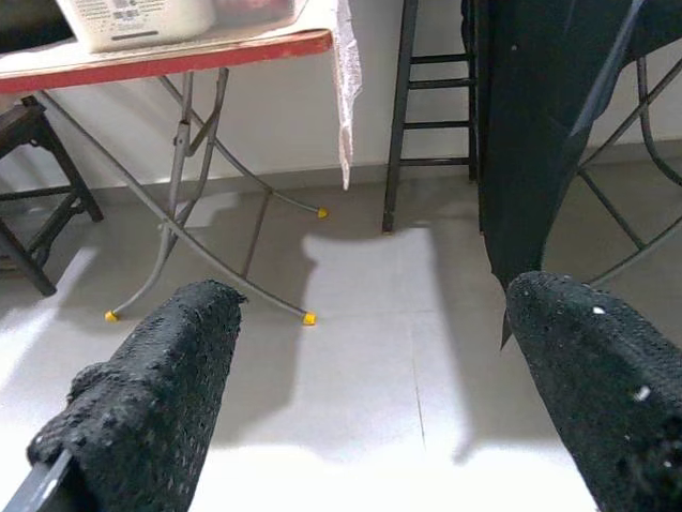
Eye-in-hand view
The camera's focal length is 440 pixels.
- Which one is less deep in the scene, the spot at x=212, y=335 or the spot at x=453, y=422?
- The spot at x=212, y=335.
- Please report the distance between the lens and the spot at x=138, y=306. Use m. No need to be exact.
- 1.2 meters.
- How far off is the spot at x=31, y=129 from whoever took this picture, in m? No need to be exact.
- 1.2 meters.
- Now find how far the spot at x=138, y=306 is from the spot at x=396, y=260. Use m. No need to be exact.
- 0.7 meters.
- What's the z-distance of the spot at x=51, y=280 from the camera, in m? No need to be exact.
- 1.3 meters.
- Give the 3D distance separating the spot at x=453, y=422 and the spot at x=51, y=280. Use m. No need to be exact.
- 1.2 meters.
- how far away is the spot at x=396, y=260 from the camera in this shot
Use m. No need to be exact.
- 1.3 meters.
